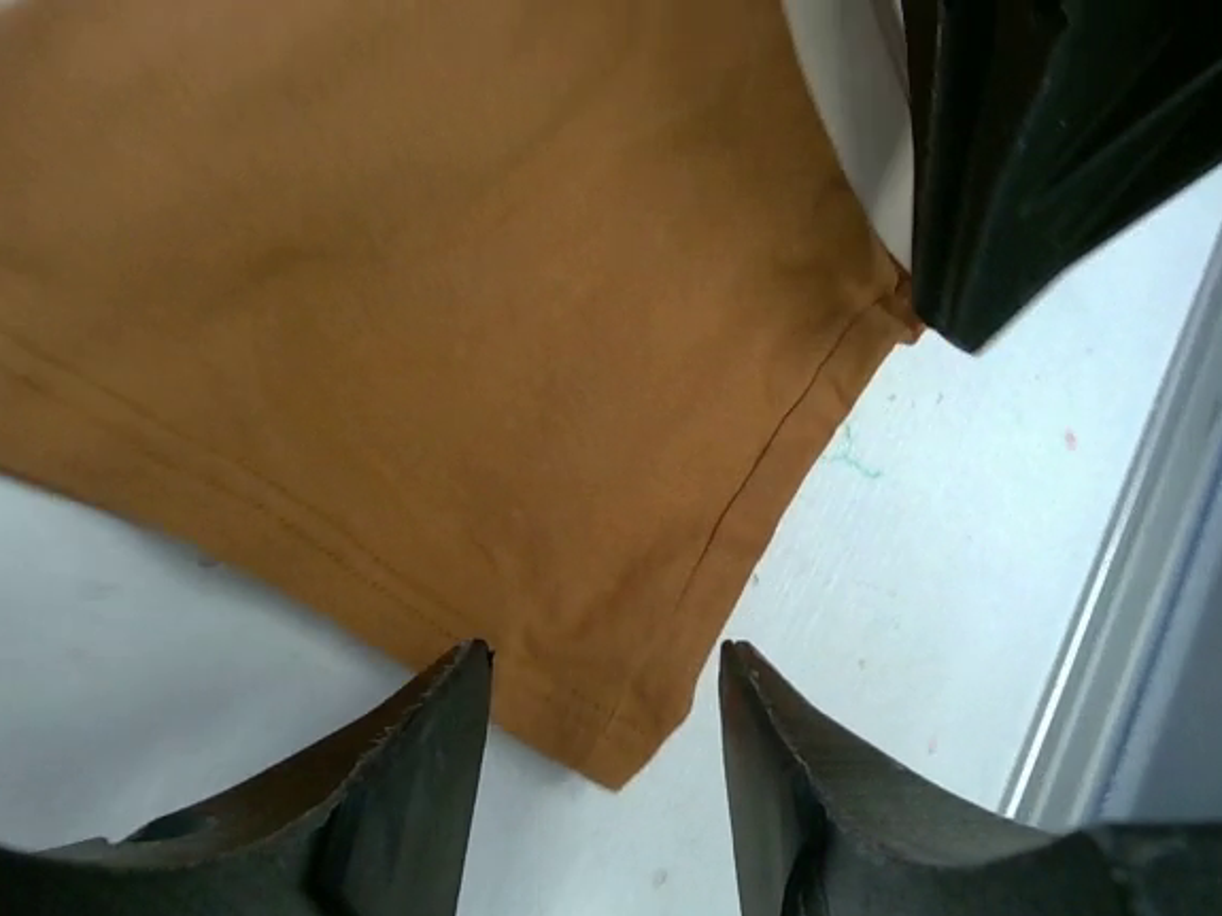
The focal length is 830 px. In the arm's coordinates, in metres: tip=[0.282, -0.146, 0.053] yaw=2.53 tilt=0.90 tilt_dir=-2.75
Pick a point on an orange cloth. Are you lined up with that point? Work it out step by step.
Orange cloth: pixel (466, 313)
Where the gripper would land if lowered vertically: (515, 612)
Gap right in the image ≈ -0.009 m
Gap up in the image ≈ 0.062 m
Image right, in the arm's axes = (cos(yaw), sin(yaw)) = (cos(2.53), sin(2.53)) = (-0.819, 0.574)
Image up, in the arm's axes = (-sin(yaw), cos(yaw)) = (-0.574, -0.819)
Move = gap right × image right + gap up × image up = -0.009 × (-0.819, 0.574) + 0.062 × (-0.574, -0.819) = (-0.028, -0.056) m
Target = tip + move = (0.282, -0.146) + (-0.028, -0.056) = (0.254, -0.202) m
Distance to move = √((-0.028)² + (-0.056)²) = 0.063 m
Lined up (within 0.02 m)? 0.063 ≥ 0.02, so no
